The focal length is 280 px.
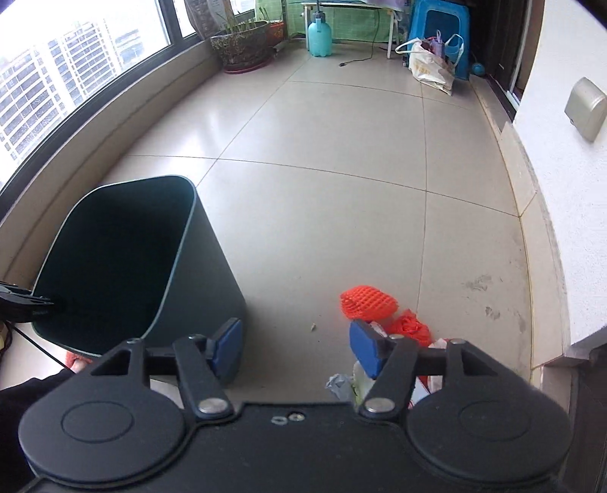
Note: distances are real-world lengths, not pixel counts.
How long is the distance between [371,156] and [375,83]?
52.2 cm

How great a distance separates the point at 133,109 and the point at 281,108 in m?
0.577

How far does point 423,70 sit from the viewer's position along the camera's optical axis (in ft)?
2.986

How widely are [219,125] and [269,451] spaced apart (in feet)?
3.279

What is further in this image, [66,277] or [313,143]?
[313,143]

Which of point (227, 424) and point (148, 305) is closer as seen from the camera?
point (227, 424)

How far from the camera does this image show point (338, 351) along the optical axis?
1.477ft

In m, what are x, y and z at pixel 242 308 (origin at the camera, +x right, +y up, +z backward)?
(-0.093, -0.082, -0.459)

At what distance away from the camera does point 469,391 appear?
0.057m

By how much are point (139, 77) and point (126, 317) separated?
993 mm

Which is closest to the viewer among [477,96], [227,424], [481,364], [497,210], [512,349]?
[227,424]

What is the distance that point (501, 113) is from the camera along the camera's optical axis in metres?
0.766

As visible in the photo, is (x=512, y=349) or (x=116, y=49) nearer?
(x=512, y=349)

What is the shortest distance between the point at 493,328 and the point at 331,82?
103.7 cm

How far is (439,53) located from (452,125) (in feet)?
1.254

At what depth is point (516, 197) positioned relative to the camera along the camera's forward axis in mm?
585

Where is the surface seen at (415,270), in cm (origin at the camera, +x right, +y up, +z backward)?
(22.4, -2.3, -51.5)

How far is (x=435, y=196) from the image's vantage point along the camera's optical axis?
61.0 cm

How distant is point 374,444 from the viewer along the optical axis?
0.046 metres

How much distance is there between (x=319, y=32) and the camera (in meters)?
1.067

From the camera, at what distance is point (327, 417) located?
0.179ft

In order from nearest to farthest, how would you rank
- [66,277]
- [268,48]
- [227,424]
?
[227,424] < [66,277] < [268,48]

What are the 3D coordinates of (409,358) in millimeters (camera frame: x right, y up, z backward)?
(34, -30, -78)
